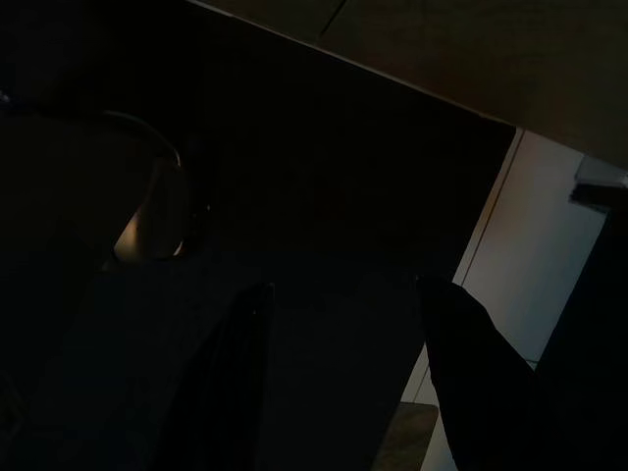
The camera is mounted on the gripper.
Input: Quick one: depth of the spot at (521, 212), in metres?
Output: ~0.727 metres
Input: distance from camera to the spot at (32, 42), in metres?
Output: ~0.513 metres
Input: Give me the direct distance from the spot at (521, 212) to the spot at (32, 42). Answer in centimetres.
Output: ~80.1 centimetres
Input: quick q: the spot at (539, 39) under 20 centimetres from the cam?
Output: No
